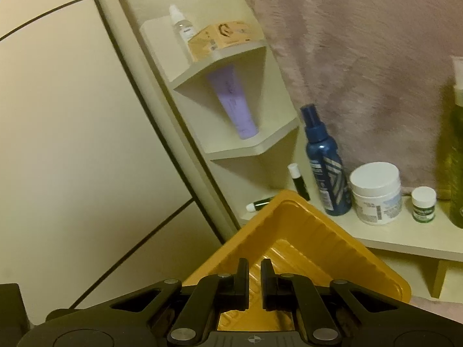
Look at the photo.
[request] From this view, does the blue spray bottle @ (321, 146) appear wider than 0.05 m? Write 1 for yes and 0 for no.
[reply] 0
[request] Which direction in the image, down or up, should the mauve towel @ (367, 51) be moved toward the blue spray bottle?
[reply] down
